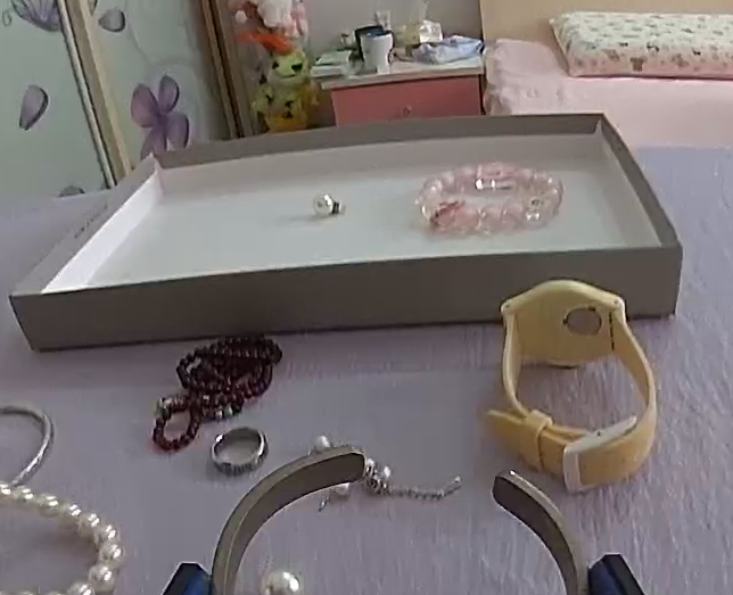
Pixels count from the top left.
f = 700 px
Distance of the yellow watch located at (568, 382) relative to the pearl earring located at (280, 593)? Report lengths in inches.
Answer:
5.5
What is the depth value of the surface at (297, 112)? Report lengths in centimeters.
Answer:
221.5
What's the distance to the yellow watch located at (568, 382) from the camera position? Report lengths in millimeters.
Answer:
266
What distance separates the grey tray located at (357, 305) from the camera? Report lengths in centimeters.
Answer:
31.0
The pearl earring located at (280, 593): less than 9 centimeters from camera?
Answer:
No.
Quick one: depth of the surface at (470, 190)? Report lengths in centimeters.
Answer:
43.1
